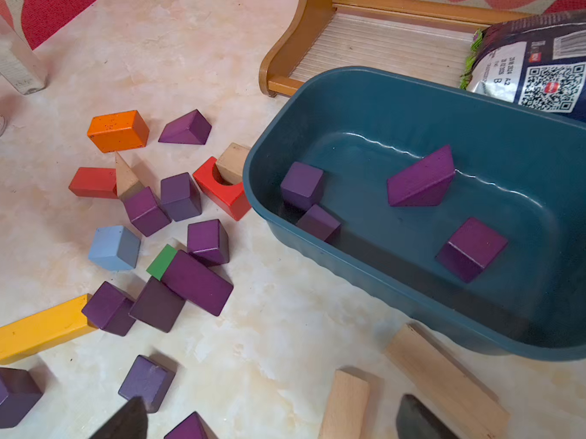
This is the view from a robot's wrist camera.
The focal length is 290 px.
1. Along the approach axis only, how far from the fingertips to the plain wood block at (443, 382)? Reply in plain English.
The along-axis distance from the fingertips to the plain wood block at (443, 382) works out to 2.9 in.
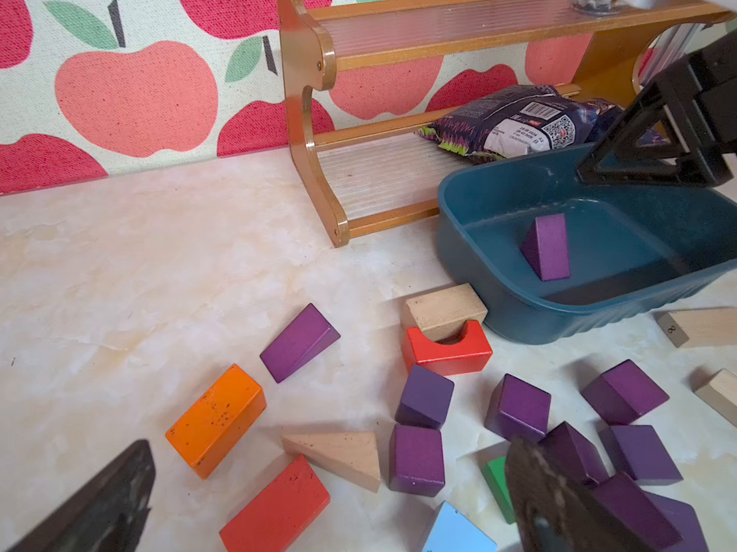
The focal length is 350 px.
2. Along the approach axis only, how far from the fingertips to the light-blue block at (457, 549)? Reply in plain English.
The along-axis distance from the fingertips to the light-blue block at (457, 549) works out to 1.3 in.
